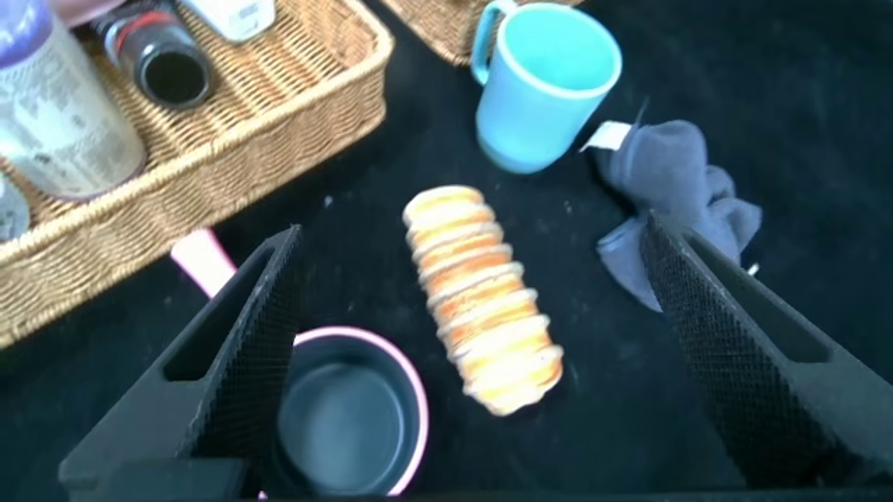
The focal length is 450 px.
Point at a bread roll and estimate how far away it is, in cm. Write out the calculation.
Position in the image: (482, 300)
Edge pixels: (428, 191), (530, 404)
Apparent size = sqrt((530 - 428)^2 + (404 - 191)^2) = 236 px
True size: about 14.2 cm
Distance from the camera = focal length * true size / apparent size = 450 * 14.2 / 236 = 27.1 cm
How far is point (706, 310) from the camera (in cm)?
8.9
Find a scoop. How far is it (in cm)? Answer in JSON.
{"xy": [343, 426], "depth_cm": 25.2}
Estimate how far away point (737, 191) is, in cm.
37.4
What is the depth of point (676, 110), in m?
0.405
